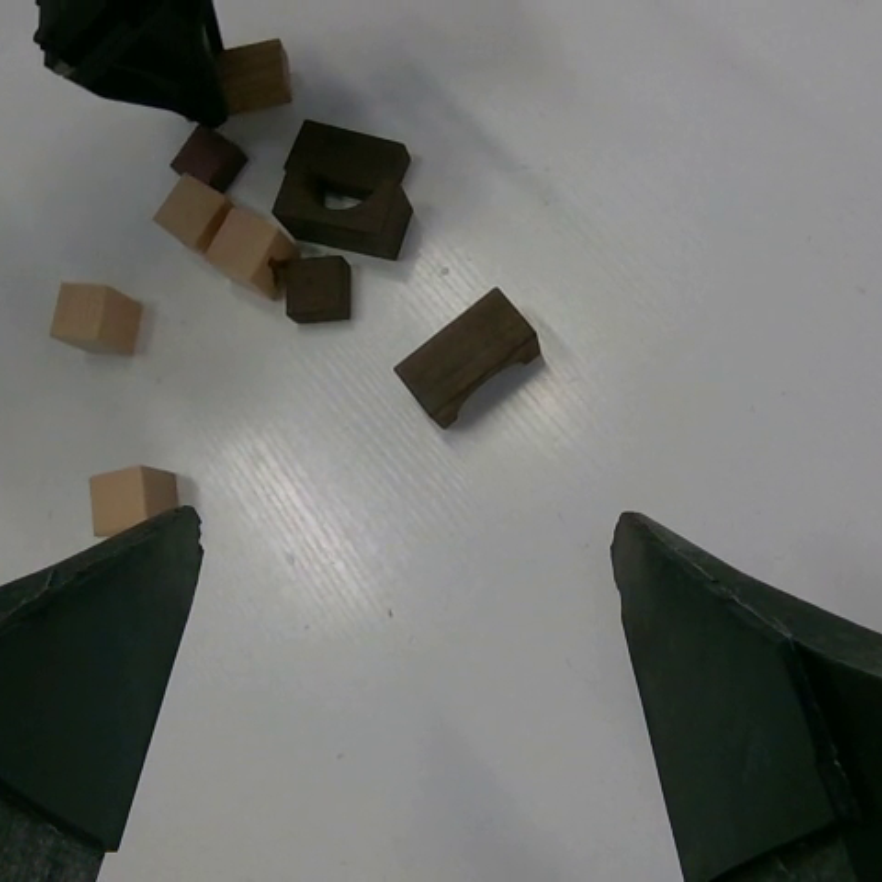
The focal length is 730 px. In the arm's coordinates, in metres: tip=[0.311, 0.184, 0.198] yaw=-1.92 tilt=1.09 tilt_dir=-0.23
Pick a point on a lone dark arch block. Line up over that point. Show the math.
Lone dark arch block: pixel (465, 355)
Going straight down, the gripper lands at: (512, 559)
Gap right in the picture: about -0.015 m
Gap up in the picture: about 0.088 m
Picture right, in the arm's axes = (cos(yaw), sin(yaw)) = (cos(-1.92), sin(-1.92)) = (-0.342, -0.940)
Picture up, in the arm's axes = (-sin(yaw), cos(yaw)) = (0.940, -0.342)
Move = gap right * picture right + gap up * picture up = -0.015 * (-0.342, -0.940) + 0.088 * (0.940, -0.342) = (0.088, -0.016) m
New position = tip + move = (0.311, 0.184) + (0.088, -0.016) = (0.399, 0.168) m
Length of the move = sqrt(0.088^2 + (-0.016)^2) = 0.089 m
Lined up already (within 0.02 m)? 0.089 >= 0.02, so no
